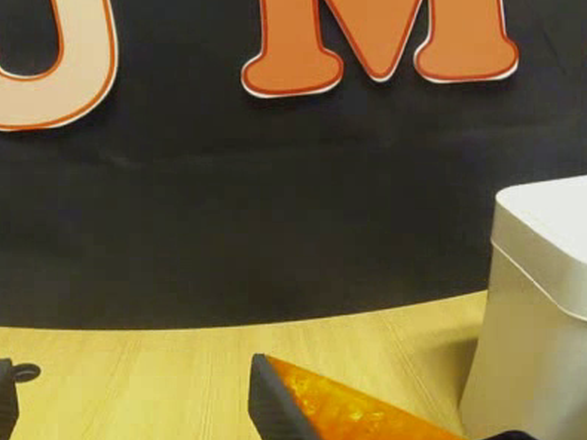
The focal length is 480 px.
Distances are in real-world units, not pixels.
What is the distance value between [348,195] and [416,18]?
0.265 m

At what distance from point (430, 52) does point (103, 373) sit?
62.5cm

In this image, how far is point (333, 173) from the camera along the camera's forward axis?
60.2 centimetres

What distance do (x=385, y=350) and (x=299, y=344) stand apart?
121 mm

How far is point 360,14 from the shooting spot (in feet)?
1.677

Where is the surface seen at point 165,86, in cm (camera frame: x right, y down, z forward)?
(-14.7, -17.9, 52.8)

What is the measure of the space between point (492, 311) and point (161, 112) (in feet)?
1.473

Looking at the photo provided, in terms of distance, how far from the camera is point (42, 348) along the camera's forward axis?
619 mm

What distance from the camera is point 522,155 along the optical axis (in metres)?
0.613

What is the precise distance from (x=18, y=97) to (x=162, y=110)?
0.193m

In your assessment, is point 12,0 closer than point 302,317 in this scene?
Yes

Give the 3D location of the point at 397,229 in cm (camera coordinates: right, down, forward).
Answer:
(14.5, 1.8, 65.1)

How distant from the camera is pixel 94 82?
1.682 ft

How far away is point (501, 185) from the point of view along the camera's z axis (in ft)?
2.069

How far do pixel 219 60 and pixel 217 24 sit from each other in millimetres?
48

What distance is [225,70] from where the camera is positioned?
52.8 centimetres

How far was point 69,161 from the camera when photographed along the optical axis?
55.3 centimetres

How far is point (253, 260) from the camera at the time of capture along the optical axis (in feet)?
2.118

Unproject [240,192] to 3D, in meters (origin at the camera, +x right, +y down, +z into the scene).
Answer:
(-0.067, -0.039, 0.598)

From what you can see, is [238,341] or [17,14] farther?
[238,341]

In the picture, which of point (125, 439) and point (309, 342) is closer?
point (125, 439)
